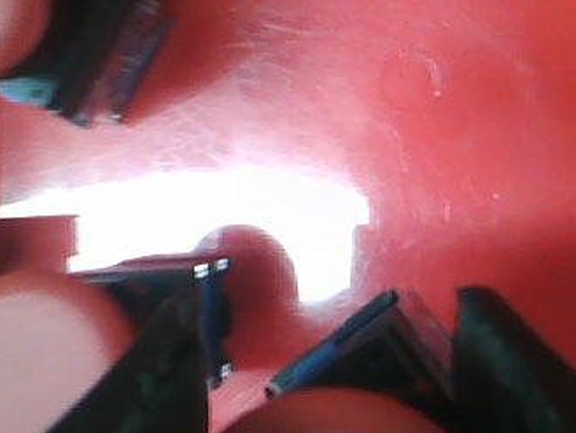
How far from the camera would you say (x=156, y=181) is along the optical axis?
230mm

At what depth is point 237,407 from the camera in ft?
0.75

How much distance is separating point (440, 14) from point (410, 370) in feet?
0.33

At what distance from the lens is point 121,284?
166 millimetres

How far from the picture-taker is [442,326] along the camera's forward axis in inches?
8.49

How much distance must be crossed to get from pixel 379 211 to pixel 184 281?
0.178 ft

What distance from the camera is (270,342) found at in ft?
0.74

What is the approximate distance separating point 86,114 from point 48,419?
8.7 cm

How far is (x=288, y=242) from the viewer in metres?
0.22

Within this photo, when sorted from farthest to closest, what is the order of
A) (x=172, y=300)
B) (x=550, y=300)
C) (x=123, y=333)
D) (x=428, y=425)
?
(x=550, y=300), (x=123, y=333), (x=172, y=300), (x=428, y=425)

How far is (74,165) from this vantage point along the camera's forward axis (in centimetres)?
23.3

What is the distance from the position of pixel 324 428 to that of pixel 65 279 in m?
0.08

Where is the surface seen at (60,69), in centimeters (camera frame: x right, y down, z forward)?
(-5.1, -3.3, 19.2)

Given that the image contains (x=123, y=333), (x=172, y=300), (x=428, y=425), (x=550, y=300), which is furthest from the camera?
(x=550, y=300)

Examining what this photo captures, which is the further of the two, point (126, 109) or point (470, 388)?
point (126, 109)

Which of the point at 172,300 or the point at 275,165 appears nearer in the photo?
the point at 172,300

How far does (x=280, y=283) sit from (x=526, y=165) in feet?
0.23

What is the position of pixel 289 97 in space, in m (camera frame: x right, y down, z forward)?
(0.000, -0.031, 0.223)

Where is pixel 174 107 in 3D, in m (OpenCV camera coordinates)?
(-0.030, -0.029, 0.228)

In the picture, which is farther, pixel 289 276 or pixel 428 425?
pixel 289 276

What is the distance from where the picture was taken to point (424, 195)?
21.8 centimetres

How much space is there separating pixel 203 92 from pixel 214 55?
10 mm

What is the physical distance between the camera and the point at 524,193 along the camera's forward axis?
21.3 centimetres
